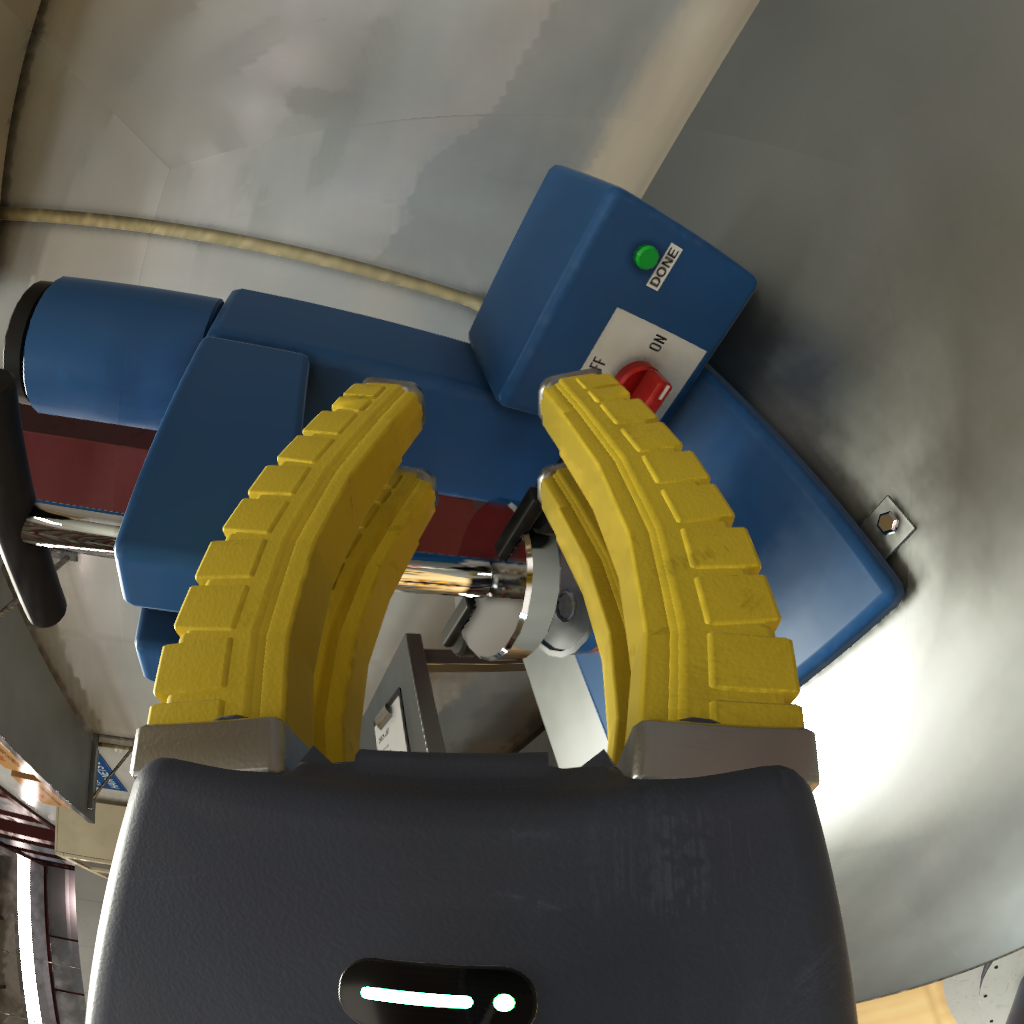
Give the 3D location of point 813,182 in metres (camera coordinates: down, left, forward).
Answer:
(-0.256, -0.235, 0.287)

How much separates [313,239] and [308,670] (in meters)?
0.620

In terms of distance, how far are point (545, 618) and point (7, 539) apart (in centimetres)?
26.9

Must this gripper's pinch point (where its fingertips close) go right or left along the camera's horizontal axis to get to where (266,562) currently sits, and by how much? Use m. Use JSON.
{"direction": "left", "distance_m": 0.035}

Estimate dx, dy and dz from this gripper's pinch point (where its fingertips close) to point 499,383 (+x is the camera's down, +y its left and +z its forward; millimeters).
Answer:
(-66, 0, 178)

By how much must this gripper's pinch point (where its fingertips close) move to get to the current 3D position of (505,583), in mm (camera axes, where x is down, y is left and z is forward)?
(55, -5, 115)

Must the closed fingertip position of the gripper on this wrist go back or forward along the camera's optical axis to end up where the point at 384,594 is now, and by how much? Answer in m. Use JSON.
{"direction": "back", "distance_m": 0.019}

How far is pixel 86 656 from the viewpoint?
3.078 feet

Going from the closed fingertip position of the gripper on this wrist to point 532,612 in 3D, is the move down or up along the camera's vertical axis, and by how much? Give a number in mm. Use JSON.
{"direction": "down", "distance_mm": 67}

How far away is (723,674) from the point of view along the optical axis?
0.063m

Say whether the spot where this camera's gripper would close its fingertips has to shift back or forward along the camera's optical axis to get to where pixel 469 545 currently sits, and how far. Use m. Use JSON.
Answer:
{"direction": "forward", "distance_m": 0.160}

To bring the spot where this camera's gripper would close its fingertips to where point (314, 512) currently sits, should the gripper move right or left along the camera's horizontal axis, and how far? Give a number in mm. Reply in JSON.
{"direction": "left", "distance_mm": 31}

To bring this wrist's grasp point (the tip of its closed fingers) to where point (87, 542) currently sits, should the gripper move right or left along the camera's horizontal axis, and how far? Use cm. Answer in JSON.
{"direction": "left", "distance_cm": 18.3}

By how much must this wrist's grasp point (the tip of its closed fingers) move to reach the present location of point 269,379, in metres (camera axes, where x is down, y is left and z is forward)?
(-0.052, 0.120, 0.095)

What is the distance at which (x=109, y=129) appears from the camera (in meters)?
0.332

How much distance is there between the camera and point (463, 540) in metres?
0.314

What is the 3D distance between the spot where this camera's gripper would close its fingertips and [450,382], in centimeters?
19.9

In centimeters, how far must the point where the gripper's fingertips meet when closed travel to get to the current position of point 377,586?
5.1

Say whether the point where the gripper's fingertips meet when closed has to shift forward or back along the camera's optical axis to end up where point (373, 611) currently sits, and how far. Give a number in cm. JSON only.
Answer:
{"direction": "back", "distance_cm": 2.7}

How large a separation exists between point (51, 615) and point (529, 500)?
0.893ft
